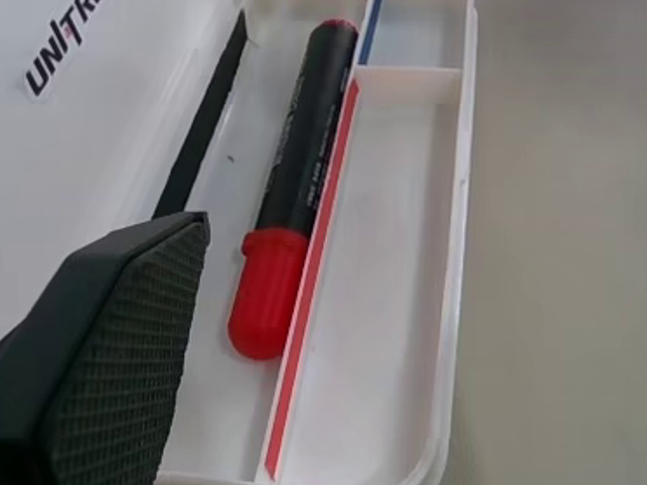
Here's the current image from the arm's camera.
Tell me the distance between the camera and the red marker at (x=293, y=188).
200 mm
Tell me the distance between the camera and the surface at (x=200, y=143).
219 mm
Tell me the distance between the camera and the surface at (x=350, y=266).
192 mm
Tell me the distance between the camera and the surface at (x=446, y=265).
186 mm
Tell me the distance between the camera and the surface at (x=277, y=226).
193 mm
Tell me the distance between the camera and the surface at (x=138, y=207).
192 mm
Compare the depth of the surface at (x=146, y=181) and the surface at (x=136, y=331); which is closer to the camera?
the surface at (x=136, y=331)
